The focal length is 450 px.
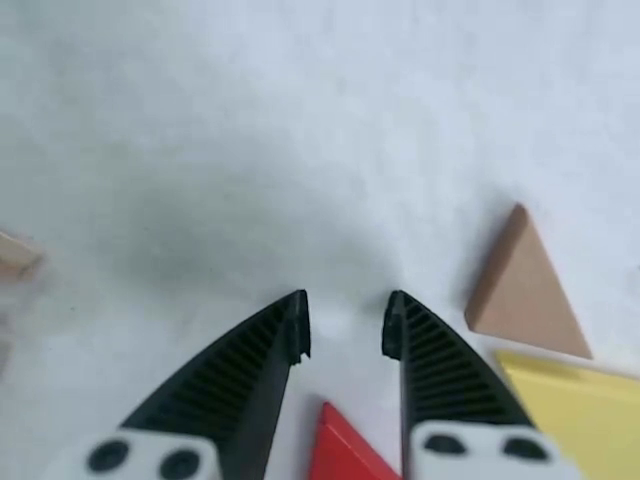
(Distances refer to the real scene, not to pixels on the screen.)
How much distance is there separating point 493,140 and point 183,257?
0.08m

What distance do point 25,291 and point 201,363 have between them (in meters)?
0.07

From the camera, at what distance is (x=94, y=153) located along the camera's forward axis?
10.9 cm

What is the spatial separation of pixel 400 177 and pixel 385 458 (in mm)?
96

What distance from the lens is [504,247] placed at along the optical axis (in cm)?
10.9

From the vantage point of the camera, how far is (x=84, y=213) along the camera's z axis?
11.7cm

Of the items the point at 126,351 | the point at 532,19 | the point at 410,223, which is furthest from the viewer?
the point at 126,351

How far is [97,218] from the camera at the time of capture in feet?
0.38

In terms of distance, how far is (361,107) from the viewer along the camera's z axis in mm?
100

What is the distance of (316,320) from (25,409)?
10.7 centimetres

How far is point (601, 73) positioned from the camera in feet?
0.31

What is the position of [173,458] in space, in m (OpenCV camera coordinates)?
(-0.025, 0.035, 0.072)

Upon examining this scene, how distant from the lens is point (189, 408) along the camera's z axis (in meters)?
0.09

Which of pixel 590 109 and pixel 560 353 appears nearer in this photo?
pixel 590 109

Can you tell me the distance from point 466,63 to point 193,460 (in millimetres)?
91

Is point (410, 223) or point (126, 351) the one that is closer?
point (410, 223)

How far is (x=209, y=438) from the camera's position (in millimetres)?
79

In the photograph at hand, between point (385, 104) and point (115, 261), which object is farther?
point (115, 261)

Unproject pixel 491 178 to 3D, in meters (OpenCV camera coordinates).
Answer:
(0.037, -0.014, 0.105)

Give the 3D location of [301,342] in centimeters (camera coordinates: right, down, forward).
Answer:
(-0.8, 2.7, 11.7)

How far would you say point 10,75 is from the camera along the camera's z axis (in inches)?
4.03

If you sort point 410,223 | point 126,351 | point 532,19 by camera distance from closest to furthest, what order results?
point 532,19 → point 410,223 → point 126,351

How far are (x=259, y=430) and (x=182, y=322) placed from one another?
50 mm
